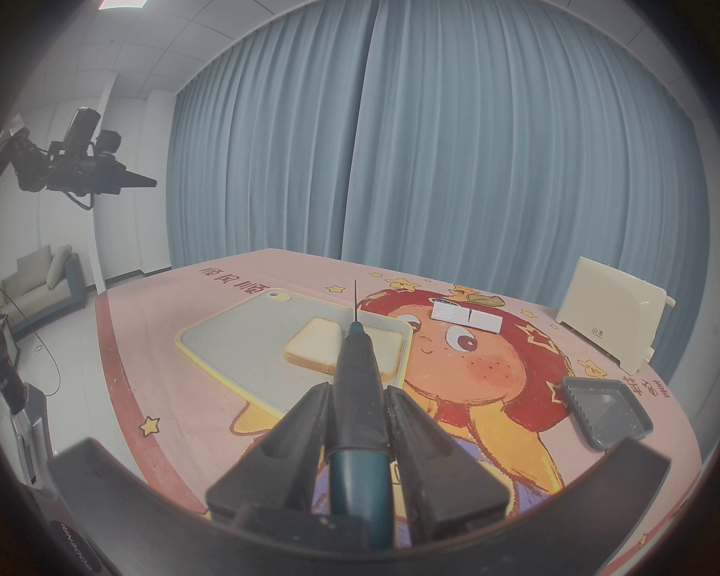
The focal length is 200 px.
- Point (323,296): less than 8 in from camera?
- nope
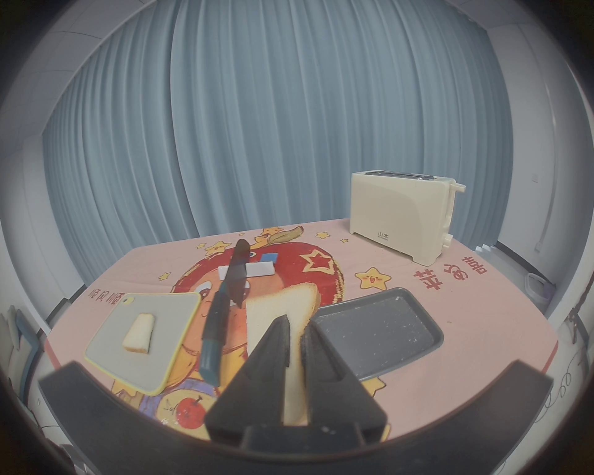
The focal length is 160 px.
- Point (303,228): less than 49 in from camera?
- yep
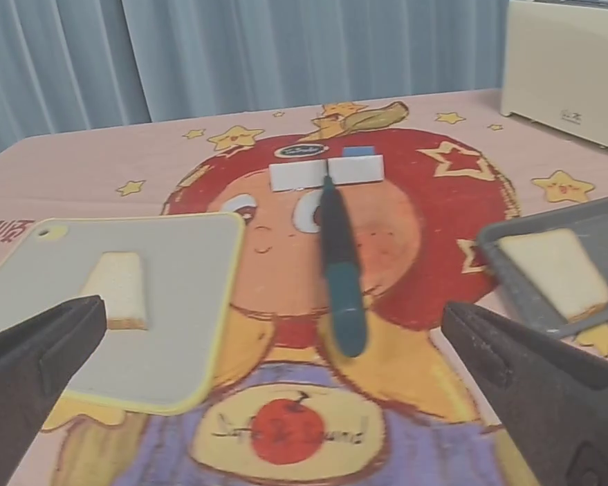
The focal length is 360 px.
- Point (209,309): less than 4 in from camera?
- nope
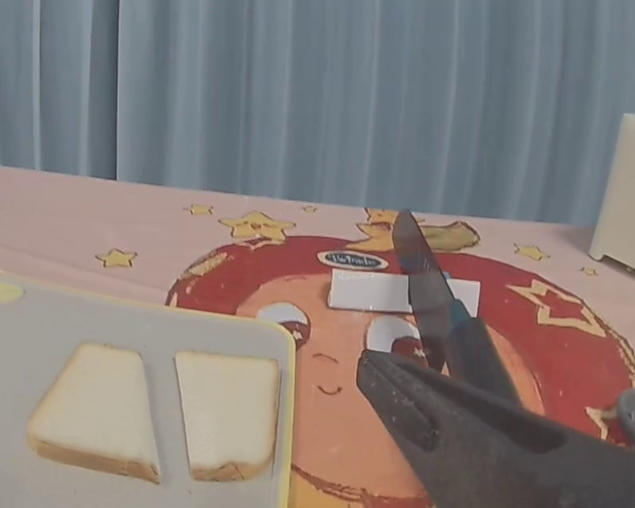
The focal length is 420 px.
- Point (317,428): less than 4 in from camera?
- nope
